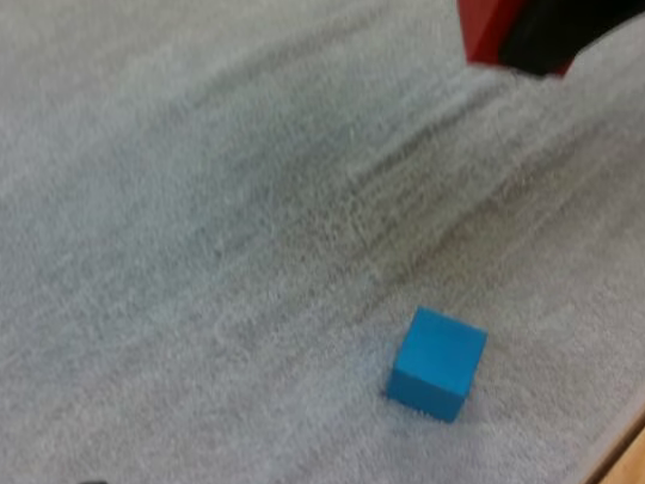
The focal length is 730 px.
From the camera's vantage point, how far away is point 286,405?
0.333 metres

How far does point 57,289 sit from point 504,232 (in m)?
0.222

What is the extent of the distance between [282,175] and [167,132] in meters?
0.066

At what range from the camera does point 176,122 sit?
15.68 inches

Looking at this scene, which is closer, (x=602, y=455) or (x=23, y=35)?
(x=602, y=455)

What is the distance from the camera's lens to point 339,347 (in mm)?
346

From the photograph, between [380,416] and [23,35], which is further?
[23,35]

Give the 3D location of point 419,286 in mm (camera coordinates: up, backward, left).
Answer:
(-22, -357, -48)

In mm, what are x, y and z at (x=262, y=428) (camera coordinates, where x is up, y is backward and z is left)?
(-83, -328, 27)

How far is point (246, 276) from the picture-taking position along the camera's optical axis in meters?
0.361

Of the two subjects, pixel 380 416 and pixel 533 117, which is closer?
pixel 380 416

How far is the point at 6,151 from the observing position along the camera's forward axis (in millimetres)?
381

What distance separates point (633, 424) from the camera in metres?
0.333

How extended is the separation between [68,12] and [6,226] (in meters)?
0.136

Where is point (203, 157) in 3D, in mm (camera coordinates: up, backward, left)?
(45, -390, 63)

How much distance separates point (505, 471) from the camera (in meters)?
0.324

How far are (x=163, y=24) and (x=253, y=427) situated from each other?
238mm

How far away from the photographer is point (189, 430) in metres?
0.326

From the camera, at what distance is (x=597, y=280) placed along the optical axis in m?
0.363

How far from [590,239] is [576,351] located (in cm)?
6.3

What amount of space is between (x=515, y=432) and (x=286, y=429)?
0.104 meters
